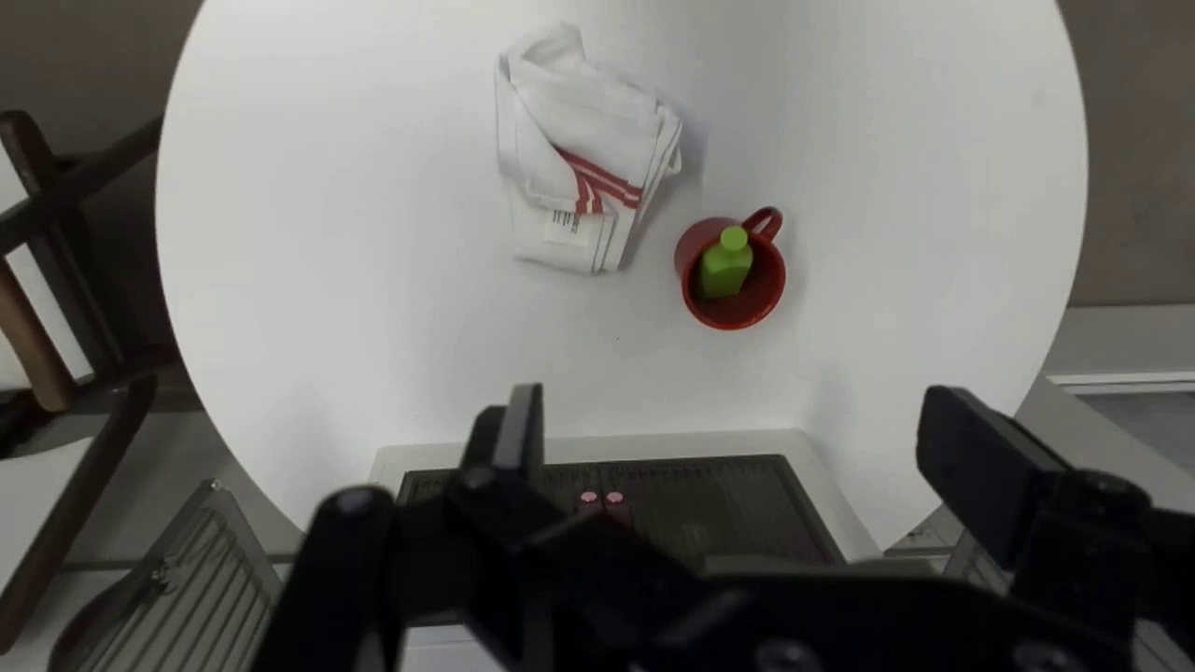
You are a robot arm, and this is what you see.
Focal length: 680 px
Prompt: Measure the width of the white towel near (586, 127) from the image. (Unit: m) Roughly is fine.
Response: Approx. 0.16 metres

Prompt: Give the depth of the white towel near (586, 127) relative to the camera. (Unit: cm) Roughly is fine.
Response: Approx. 60 centimetres

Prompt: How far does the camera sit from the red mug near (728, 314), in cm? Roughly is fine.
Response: Approx. 62 centimetres

